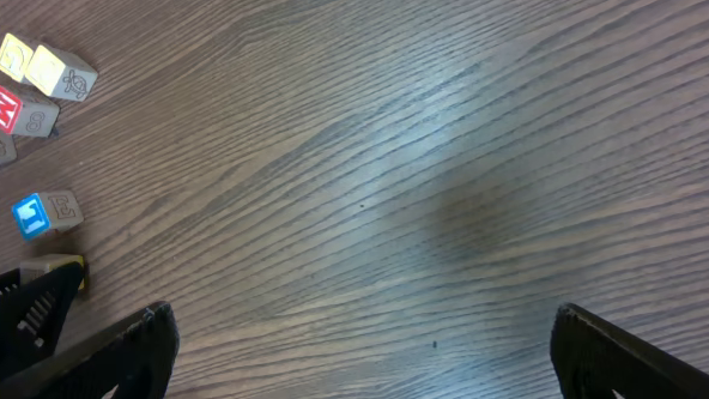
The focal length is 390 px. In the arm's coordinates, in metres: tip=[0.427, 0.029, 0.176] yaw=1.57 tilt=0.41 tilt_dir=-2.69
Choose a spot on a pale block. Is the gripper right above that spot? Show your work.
Pale block: pixel (18, 47)
Where the gripper would land: (412, 216)
Gap right in the image ≈ -0.307 m
Gap up in the image ≈ 0.128 m
Image right, in the arm's axes = (cos(yaw), sin(yaw)) = (cos(1.57), sin(1.57)) = (0.001, 1.000)
Image up, in the arm's axes = (-sin(yaw), cos(yaw)) = (-1.000, 0.001)
Move = gap right × image right + gap up × image up = -0.307 × (0.001, 1.000) + 0.128 × (-1.000, 0.001) = (-0.128, -0.307) m
New position = tip + move = (0.427, 0.029) + (-0.128, -0.307) = (0.299, -0.278) m
Distance to move = √((-0.128)² + (-0.307)²) = 0.333 m
Lined up (within 0.02 m)? 0.333 ≥ 0.02, so no
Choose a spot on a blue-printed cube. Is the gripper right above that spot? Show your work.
Blue-printed cube: pixel (47, 212)
Where the gripper would land: (412, 216)
Gap right in the image ≈ -0.288 m
Gap up in the image ≈ -0.003 m
Image right, in the arm's axes = (cos(yaw), sin(yaw)) = (cos(1.57), sin(1.57)) = (0.001, 1.000)
Image up, in the arm's axes = (-sin(yaw), cos(yaw)) = (-1.000, 0.001)
Move = gap right × image right + gap up × image up = -0.288 × (0.001, 1.000) + (-0.003) × (-1.000, 0.001) = (0.003, -0.288) m
New position = tip + move = (0.427, 0.029) + (0.003, -0.288) = (0.430, -0.259) m
Distance to move = √(0.003² + (-0.288)²) = 0.288 m
Lined up (within 0.02 m)? 0.288 ≥ 0.02, so no
